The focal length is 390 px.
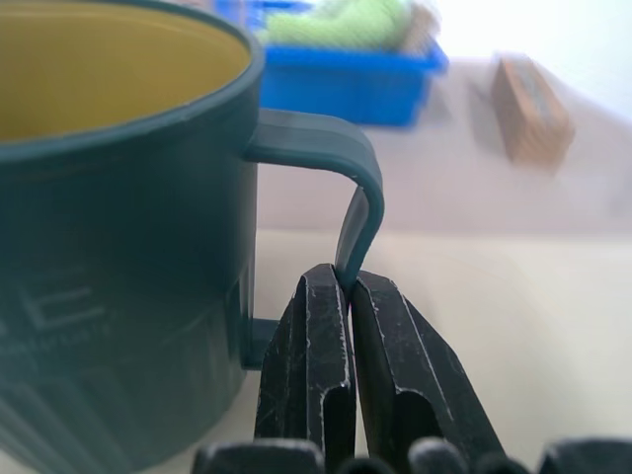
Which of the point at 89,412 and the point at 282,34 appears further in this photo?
the point at 282,34

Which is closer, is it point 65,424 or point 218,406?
point 65,424

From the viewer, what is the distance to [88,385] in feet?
0.249

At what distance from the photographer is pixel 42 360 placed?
0.070m

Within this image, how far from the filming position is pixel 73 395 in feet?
0.250

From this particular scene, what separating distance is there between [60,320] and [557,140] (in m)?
0.331

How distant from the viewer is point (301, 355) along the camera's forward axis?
63 mm

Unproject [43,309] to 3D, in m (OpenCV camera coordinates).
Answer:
(-0.044, 0.012, 0.064)

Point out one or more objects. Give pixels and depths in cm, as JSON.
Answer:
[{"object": "thin handle", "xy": [353, 231], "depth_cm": 7.9}]

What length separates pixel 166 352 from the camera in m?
0.079

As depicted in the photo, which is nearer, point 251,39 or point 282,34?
point 251,39

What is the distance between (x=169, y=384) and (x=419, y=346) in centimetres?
5.6

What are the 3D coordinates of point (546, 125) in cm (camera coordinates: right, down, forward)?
(17.7, -8.3, 29.1)

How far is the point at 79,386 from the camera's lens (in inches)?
2.94

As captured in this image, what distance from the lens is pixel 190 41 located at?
0.316ft

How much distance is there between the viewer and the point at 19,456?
10.1 centimetres

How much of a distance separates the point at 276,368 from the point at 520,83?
0.388m
